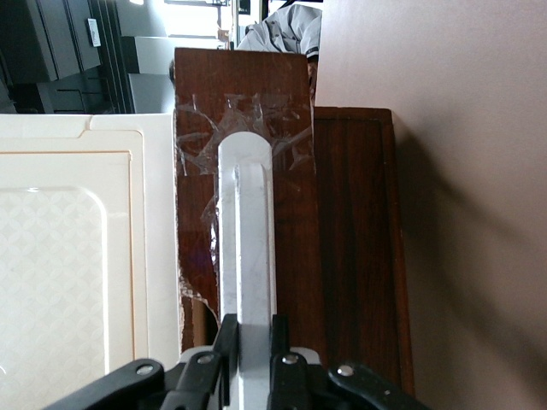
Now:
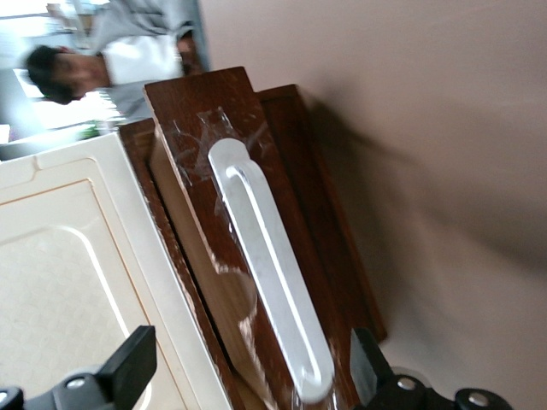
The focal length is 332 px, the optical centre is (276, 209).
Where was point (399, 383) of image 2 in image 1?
on the gripper
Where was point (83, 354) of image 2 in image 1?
[57, 329]
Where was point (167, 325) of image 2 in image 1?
[149, 335]
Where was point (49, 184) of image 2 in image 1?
[92, 146]
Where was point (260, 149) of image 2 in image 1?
[291, 158]
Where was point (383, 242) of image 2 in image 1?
[445, 338]
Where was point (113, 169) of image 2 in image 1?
[156, 149]
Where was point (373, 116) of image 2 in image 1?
[474, 162]
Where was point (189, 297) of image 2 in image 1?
[182, 314]
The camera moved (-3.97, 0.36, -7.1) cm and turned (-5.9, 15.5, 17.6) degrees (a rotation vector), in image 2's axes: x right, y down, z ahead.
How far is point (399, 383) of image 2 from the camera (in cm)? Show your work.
In image 1: it moves with the camera, so can't triangulate
Estimated depth ≈ 10.3 cm
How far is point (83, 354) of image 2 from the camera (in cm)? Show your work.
In image 1: (57, 329)
Lens distortion: small
Without the rotation = (57, 329) rotated by (5.9, -15.5, -17.6) degrees = (-30, 401)
Disparity in x = -30 - 83 = -113 px
Pixels from centre = -30 - 276 = -306 px
Depth = (focal length * move right - pixels from centre * move ahead) / disparity = (332 * (-3.97) - (-306) * (-7.1)) / (-113) = (-1318.04 - 2172.6) / (-113) = -3490.64 / (-113) = 30.9 cm
